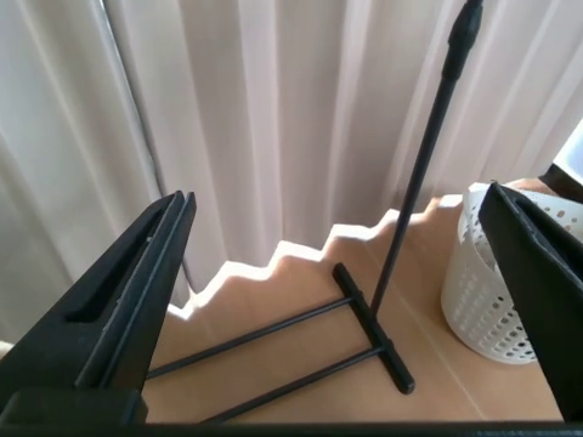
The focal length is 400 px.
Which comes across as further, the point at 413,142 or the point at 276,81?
the point at 413,142

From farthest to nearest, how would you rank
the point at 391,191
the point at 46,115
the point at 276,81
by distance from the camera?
the point at 391,191
the point at 276,81
the point at 46,115

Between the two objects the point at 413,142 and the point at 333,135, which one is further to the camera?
the point at 413,142

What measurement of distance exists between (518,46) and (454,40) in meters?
0.62

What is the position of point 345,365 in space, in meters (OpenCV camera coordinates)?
(0.140, 0.384, 1.032)

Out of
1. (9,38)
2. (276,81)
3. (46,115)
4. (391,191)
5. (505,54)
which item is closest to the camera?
(9,38)

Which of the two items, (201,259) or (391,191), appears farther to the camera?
(391,191)

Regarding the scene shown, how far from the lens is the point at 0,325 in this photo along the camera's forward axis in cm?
96.3

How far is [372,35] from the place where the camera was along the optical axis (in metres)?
0.85

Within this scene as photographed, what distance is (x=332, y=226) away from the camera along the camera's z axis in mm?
1231

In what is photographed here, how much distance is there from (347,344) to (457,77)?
0.76 m

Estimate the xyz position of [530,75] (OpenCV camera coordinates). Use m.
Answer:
(0.675, -0.405, 1.094)

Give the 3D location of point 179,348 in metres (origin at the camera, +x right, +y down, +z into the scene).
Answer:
(-0.297, 0.345, 1.063)

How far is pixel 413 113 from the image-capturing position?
3.316ft

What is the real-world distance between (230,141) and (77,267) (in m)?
0.43

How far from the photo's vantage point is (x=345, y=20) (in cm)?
73.3

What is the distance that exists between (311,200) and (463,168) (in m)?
0.58

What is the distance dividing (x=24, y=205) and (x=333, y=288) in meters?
0.80

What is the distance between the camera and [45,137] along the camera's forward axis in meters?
0.70

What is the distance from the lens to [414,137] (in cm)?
110.9

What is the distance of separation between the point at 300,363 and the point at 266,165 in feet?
1.71

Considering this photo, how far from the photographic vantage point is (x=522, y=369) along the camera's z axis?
1.04 metres

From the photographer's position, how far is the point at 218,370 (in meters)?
1.03
